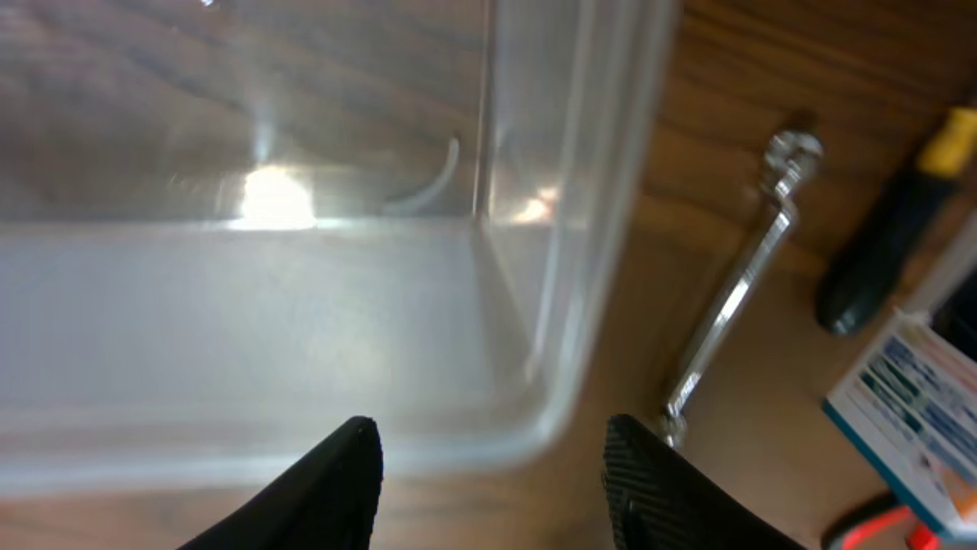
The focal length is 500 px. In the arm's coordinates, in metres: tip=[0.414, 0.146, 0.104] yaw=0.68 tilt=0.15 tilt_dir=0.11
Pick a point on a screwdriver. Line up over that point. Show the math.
Screwdriver: at (860, 281)
Where the gripper would land: (449, 220)
Offset right in the image ≈ 0.172 m
Offset up in the image ≈ -0.027 m
Image right, in the arm's axes = (cos(yaw), sin(yaw)) = (cos(0.68), sin(0.68)) = (0.778, 0.629)
Image up, in the arm's axes = (-sin(yaw), cos(yaw)) = (-0.629, 0.778)
Move = offset right * image right + offset up * image up = 0.172 * (0.778, 0.629) + (-0.027) * (-0.629, 0.778) = (0.151, 0.087) m
Target = tip + move = (0.414, 0.146) + (0.151, 0.087) = (0.565, 0.233) m
Length of the move = sqrt(0.151^2 + 0.087^2) = 0.174 m
Lined up before moving (within 0.02 m)? 0.174 >= 0.02, so no
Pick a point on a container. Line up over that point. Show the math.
Container: at (321, 177)
Where the gripper would land: (449, 220)
Offset right in the image ≈ -0.046 m
Offset up in the image ≈ 0.019 m
Image right, in the arm's axes = (cos(yaw), sin(yaw)) = (cos(0.68), sin(0.68)) = (0.778, 0.629)
Image up, in the arm's axes = (-sin(yaw), cos(yaw)) = (-0.629, 0.778)
Move = offset right * image right + offset up * image up = -0.046 * (0.778, 0.629) + 0.019 * (-0.629, 0.778) = (-0.048, -0.014) m
Target = tip + move = (0.414, 0.146) + (-0.048, -0.014) = (0.366, 0.132) m
Length of the move = sqrt((-0.048)^2 + (-0.014)^2) = 0.050 m
Lined up before moving (within 0.02 m)? 0.050 >= 0.02, so no
